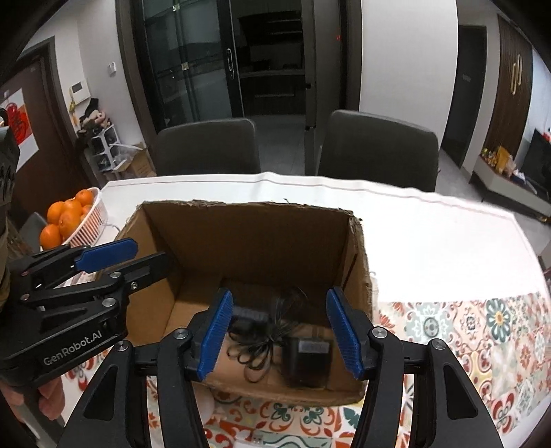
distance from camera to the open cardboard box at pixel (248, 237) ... 22.0 cm
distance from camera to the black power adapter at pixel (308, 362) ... 19.6 cm
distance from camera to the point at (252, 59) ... 226.9 cm
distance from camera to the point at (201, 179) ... 50.8 cm
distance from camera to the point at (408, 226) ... 35.9 cm
